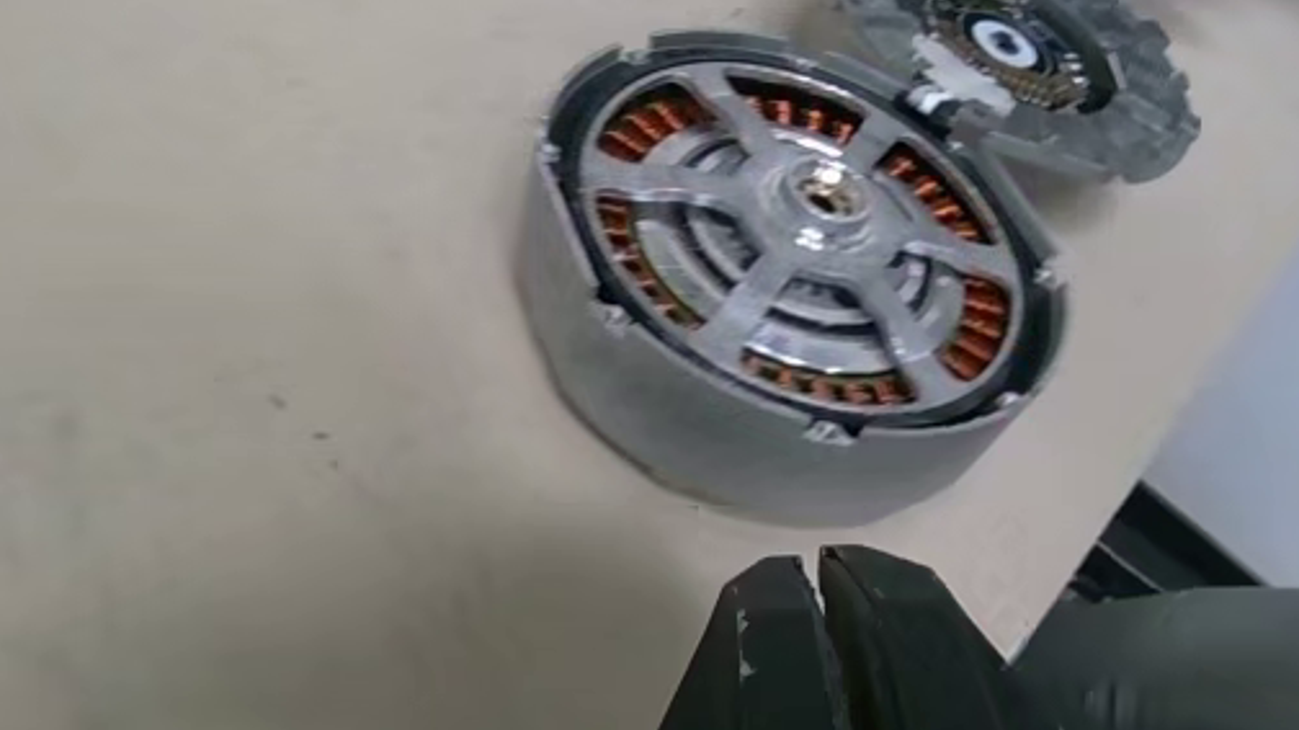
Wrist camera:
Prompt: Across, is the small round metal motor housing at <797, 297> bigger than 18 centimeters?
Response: no

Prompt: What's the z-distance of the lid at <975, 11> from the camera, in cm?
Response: 22.0

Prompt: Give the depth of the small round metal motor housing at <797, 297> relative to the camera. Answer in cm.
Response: 16.0

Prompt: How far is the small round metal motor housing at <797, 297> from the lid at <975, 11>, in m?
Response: 0.105

